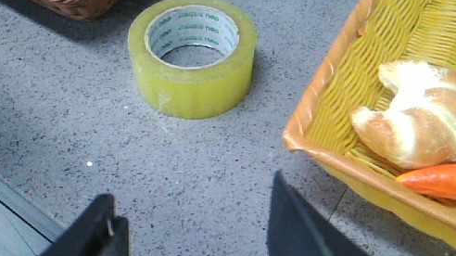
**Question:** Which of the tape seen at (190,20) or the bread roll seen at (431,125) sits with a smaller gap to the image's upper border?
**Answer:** the tape

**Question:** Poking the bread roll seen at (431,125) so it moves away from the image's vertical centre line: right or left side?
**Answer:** left

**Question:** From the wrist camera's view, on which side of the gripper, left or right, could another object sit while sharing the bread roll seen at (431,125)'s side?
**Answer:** right

